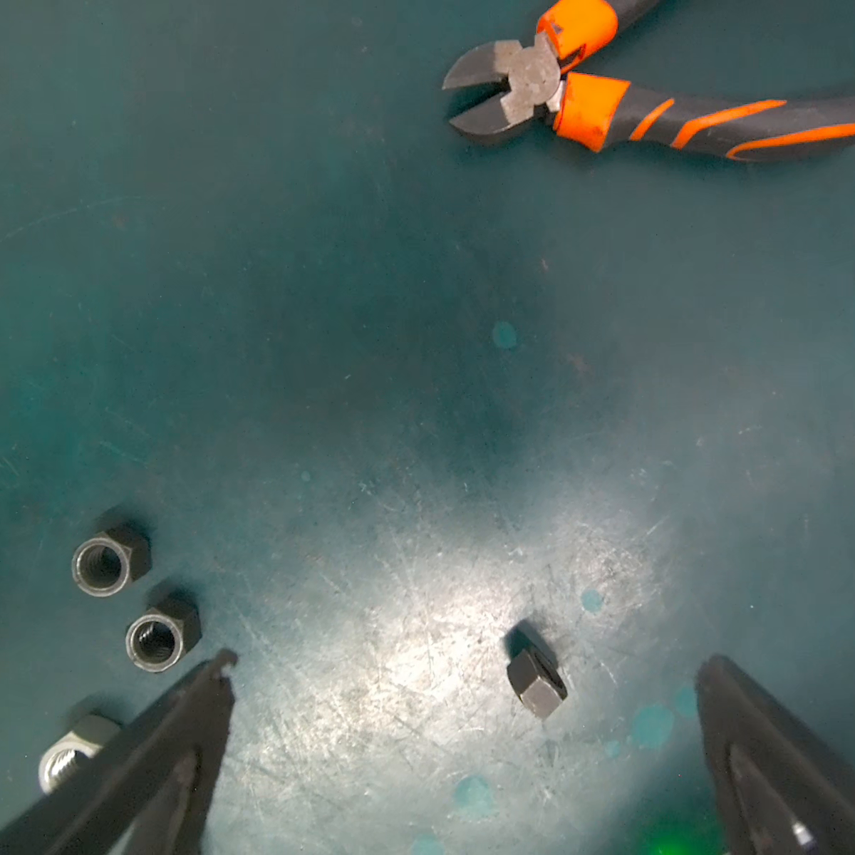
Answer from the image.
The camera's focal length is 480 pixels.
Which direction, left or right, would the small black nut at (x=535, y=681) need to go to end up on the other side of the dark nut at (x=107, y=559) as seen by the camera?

left

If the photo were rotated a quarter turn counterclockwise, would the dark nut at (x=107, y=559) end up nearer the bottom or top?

bottom

